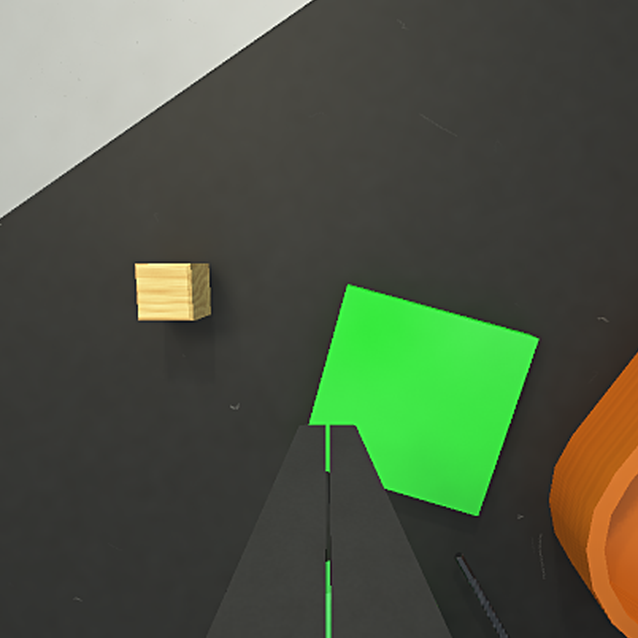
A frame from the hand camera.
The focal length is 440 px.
Question: For this image, determine the depth of the cube seen at 173,291.
Answer: Approx. 16.1 centimeters.

Question: Guess how far the surface at 622,500 is from the lens.
Answer: Approx. 17.2 centimeters.

Question: Measure the straight-line distance from the cube seen at 173,291 to the tile seen at 422,394.
Answer: Approx. 10.1 centimeters.

Question: Estimate the true distance between the surface at 305,154 and the surface at 622,500.
Answer: Approx. 18.5 centimeters.

Question: Answer this for the image: the tile seen at 422,394 closer to the camera than the surface at 94,546? Yes or no?
Answer: Yes.

Question: Verify: the surface at 588,129 has smaller depth from the camera than the surface at 156,335. Yes or no?
Answer: Yes.

Question: How far do you reckon the surface at 418,424 is from the surface at 156,335?
Answer: Approx. 11.3 centimeters.

